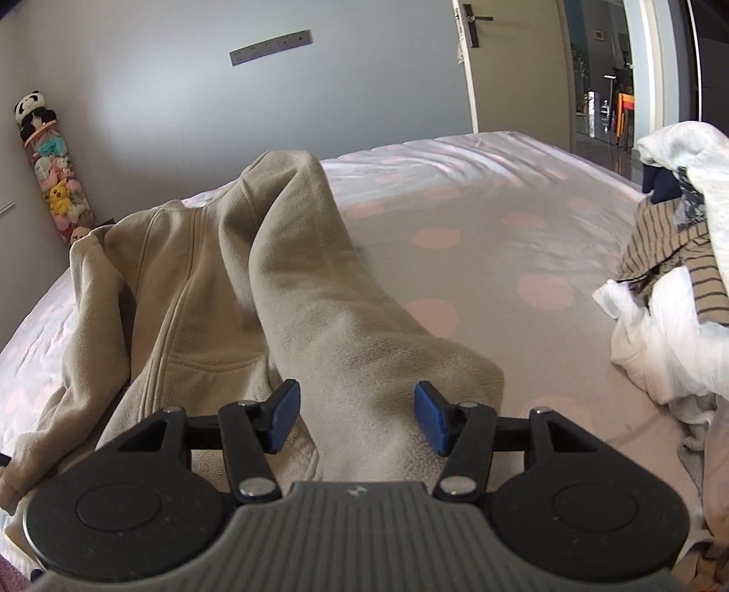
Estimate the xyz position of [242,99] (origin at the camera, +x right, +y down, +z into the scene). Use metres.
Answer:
(-0.615, -1.095, 1.506)

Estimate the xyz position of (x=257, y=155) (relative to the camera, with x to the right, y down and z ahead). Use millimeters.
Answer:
(-553, -822, 1692)

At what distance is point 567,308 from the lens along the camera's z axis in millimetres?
327

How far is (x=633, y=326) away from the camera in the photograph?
0.844 feet

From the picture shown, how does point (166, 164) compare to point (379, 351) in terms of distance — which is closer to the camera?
point (379, 351)

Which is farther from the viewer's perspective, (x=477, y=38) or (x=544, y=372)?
(x=477, y=38)

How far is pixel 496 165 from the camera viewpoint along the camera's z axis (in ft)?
2.301

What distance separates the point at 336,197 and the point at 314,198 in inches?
13.75

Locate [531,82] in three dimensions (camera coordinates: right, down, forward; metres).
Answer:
(0.963, -1.244, 1.417)

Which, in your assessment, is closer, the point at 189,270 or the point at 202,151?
the point at 189,270

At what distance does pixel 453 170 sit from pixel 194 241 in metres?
0.564

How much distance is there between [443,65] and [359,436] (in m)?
1.897

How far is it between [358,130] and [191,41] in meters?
1.091

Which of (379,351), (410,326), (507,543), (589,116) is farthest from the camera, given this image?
(589,116)

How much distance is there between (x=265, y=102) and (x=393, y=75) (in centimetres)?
69.0

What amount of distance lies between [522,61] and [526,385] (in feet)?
6.286

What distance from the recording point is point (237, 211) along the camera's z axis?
0.419 meters

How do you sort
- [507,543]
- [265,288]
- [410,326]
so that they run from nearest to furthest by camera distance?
[507,543] < [410,326] < [265,288]

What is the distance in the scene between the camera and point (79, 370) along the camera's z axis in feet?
0.958

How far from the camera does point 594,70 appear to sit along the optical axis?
2.680 m

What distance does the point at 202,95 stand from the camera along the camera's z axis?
1.450 meters

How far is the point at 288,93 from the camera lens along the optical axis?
4.980 ft

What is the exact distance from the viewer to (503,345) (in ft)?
1.014
